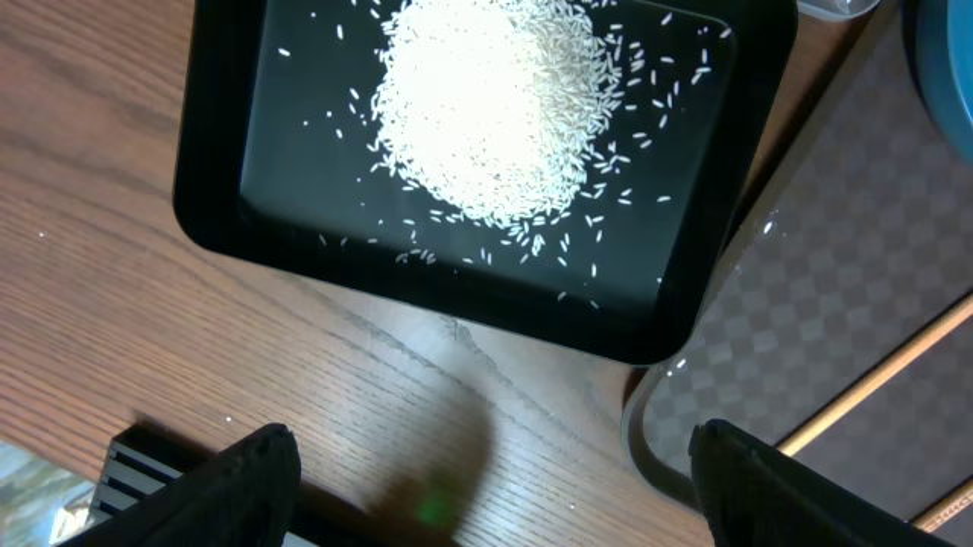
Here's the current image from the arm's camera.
From the tips of the fingers, how far forward along the approach axis is the black tray at (271, 198)? Around 8.1 in to go.
Operator question: is the black tray at (271, 198) on the right of the gripper? Return a boolean. False
